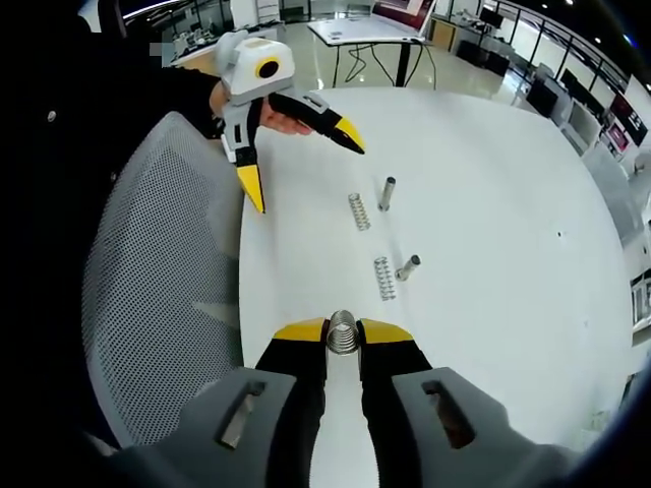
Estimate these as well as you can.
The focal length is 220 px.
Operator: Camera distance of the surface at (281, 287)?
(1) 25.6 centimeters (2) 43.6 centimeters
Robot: (1)
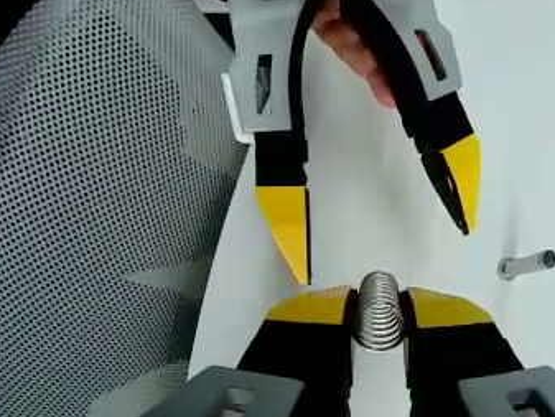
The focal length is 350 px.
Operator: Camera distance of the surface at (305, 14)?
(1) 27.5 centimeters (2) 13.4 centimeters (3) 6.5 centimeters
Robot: (2)
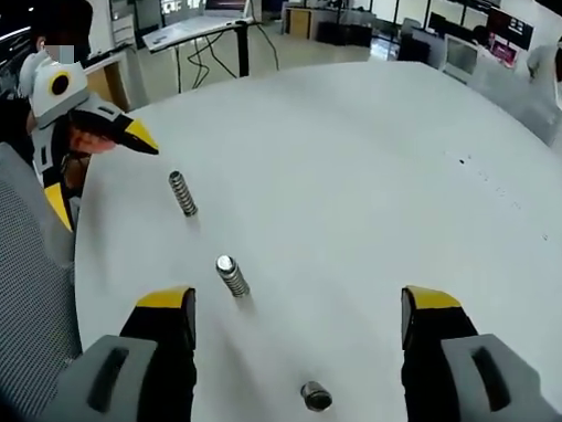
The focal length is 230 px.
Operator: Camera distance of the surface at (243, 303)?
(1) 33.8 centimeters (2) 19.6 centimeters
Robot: (2)
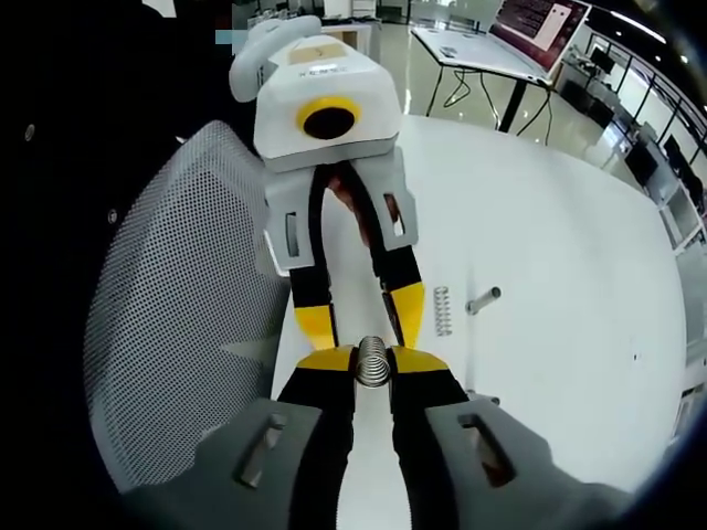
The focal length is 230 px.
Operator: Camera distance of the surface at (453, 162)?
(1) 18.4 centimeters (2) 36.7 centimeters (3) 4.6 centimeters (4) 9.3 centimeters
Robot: (2)
